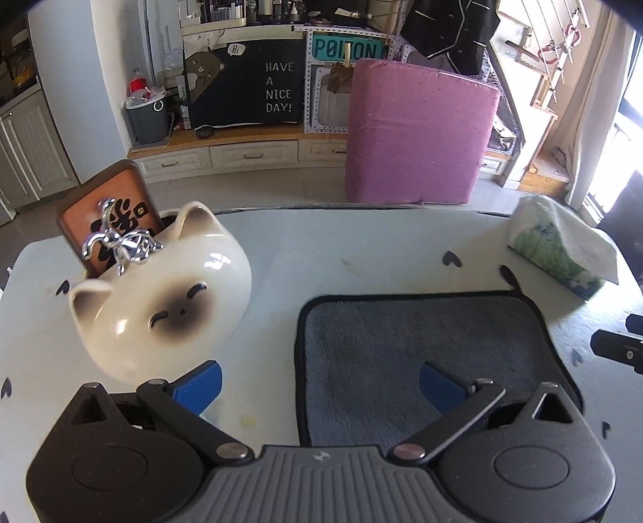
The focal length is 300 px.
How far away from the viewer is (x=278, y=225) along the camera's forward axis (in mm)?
358

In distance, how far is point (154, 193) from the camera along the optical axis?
1.456m

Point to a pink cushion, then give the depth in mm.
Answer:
(418, 133), 1188 mm

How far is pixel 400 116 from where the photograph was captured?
3.672ft

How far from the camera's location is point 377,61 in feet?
3.086

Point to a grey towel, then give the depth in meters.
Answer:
(418, 342), 0.275 meters

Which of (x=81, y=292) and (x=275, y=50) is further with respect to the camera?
(x=275, y=50)

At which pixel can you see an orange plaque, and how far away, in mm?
[109,209], 162 mm

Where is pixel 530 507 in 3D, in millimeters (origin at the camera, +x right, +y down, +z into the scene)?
(41, 42, 36)

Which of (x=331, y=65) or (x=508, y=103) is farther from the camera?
(x=508, y=103)

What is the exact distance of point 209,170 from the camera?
1507mm

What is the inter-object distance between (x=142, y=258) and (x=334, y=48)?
1380 mm

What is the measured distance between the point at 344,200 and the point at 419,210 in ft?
3.775

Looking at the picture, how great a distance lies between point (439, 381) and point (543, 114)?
2.114m

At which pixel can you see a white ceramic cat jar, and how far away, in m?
(161, 310), 0.189 m

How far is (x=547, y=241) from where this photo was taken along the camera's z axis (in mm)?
310

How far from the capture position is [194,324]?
21.2 centimetres

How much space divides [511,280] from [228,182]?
1.512 m

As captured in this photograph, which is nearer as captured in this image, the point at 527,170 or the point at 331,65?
the point at 331,65

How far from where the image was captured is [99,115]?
41.26 inches

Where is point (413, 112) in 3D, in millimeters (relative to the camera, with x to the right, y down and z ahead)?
(413, -794, 1104)
